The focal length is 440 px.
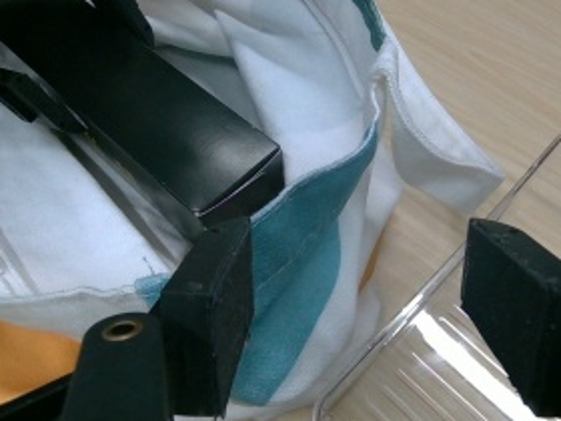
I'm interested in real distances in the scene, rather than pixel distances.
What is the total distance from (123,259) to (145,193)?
0.041 metres

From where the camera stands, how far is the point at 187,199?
0.591 feet

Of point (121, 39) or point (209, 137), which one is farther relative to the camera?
point (121, 39)

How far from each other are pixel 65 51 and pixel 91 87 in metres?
0.031

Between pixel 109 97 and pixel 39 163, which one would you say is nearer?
pixel 109 97

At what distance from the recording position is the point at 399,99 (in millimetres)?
146

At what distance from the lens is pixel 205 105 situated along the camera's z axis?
206mm

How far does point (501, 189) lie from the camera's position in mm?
245

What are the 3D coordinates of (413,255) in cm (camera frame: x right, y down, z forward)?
(7.1, 2.4, 22.5)

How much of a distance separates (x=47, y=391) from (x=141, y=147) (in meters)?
0.139

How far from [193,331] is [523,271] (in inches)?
2.27

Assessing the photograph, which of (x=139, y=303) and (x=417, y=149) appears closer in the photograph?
(x=139, y=303)

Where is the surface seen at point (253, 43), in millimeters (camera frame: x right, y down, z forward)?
(-15, -97, 258)

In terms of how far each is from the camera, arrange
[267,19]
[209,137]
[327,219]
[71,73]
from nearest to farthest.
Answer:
[327,219]
[209,137]
[71,73]
[267,19]

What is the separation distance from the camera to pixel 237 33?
0.268m

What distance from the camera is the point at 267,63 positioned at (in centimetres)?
24.3

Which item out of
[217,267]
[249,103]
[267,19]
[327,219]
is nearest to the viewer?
[217,267]

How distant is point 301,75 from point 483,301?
0.569ft

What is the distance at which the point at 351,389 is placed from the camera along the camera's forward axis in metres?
0.191

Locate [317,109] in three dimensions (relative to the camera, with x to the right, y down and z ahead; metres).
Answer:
(0.019, -0.050, 0.216)

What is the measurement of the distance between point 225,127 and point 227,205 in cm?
3.9

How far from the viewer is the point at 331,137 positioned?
0.678ft

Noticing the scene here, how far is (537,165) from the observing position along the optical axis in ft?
0.825
